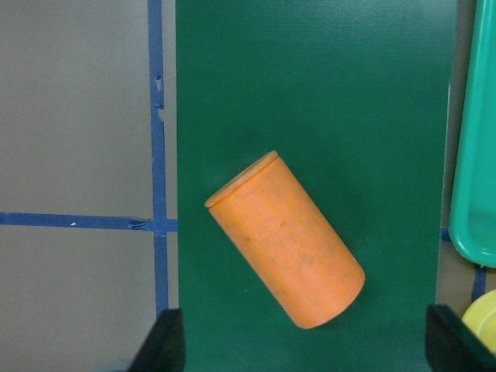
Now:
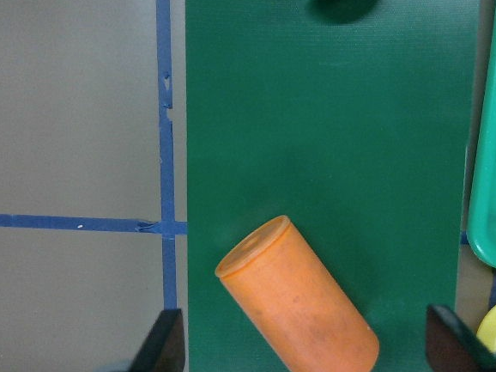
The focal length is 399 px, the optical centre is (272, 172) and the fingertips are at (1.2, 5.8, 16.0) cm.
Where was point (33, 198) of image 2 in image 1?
[26, 196]
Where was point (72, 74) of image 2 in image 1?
[65, 74]
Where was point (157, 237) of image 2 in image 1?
[149, 235]
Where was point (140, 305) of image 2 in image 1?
[132, 301]
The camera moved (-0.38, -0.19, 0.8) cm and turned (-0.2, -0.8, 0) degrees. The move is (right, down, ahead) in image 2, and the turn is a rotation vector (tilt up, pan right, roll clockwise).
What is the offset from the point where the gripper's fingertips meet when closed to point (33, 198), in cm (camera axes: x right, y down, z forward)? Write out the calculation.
Same point in image 1: (26, 196)
Lens distortion: small
Corrected for the turn = (26, 196) rotated by (0.2, 0.8, 0) degrees = (34, 194)
Parallax in y = 194 - 198 = -4 px, too small to triangulate
Depth ~ 30.1 cm
Right of the camera = (x - centre x) * depth / focal length = (33 - 272) * 30.1 / 399 = -18.0 cm
Down from the camera = (y - centre y) * depth / focal length = (198 - 172) * 30.1 / 399 = 2.0 cm
Offset = (right, down, depth) - fingertips = (-18.0, 2.0, 30.1) - (1.2, 5.8, 16.0) = (-19.2, -3.8, 14.1) cm
Is that point where the fingertips would close? no
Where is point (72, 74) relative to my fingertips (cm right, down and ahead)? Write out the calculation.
Same point in image 1: (65, 74)
Lens distortion: small
Corrected for the turn = (65, 74) rotated by (0.2, 0.8, 0) degrees = (72, 73)
Parallax in y = 73 - 74 = -1 px, too small to triangulate
Depth ~ 28.7 cm
Right of the camera = (x - centre x) * depth / focal length = (72 - 272) * 28.7 / 399 = -14.4 cm
Down from the camera = (y - centre y) * depth / focal length = (74 - 172) * 28.7 / 399 = -7.0 cm
Offset = (right, down, depth) - fingertips = (-14.4, -7.0, 28.7) - (1.2, 5.8, 16.0) = (-15.6, -12.8, 12.7) cm
Is that point where the fingertips would close? no
